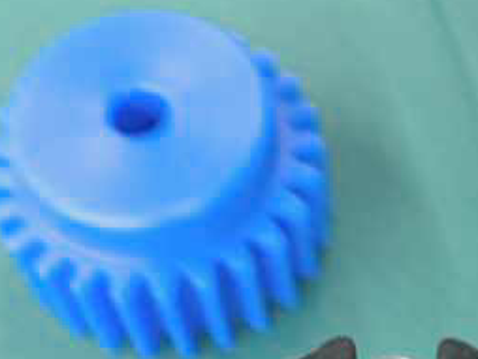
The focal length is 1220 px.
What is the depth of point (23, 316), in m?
0.301
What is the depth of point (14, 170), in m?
0.276
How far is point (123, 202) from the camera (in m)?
0.263
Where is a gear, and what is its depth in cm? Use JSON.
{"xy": [157, 185], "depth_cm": 26.5}
